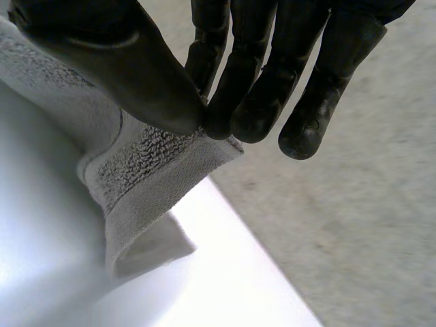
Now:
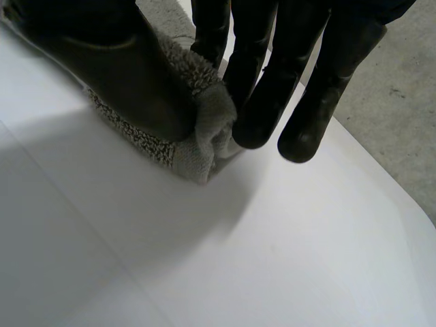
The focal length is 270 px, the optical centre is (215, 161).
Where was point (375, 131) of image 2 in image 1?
[305, 278]
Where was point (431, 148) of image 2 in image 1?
[351, 302]
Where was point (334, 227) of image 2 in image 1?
out of view
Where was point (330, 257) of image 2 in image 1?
out of view
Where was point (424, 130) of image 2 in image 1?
[344, 284]
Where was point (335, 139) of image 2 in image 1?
[263, 291]
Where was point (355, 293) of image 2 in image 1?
out of view
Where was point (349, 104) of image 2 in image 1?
[284, 251]
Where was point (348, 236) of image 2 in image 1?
out of view
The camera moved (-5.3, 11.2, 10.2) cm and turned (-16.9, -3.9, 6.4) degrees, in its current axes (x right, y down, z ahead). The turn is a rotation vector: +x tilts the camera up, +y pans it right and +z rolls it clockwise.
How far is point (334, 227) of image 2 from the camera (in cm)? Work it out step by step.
Same point in image 1: out of view, so can't triangulate
Estimated depth: about 22.7 cm
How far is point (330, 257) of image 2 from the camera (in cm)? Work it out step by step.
Same point in image 1: out of view, so can't triangulate
Estimated depth: about 19.8 cm
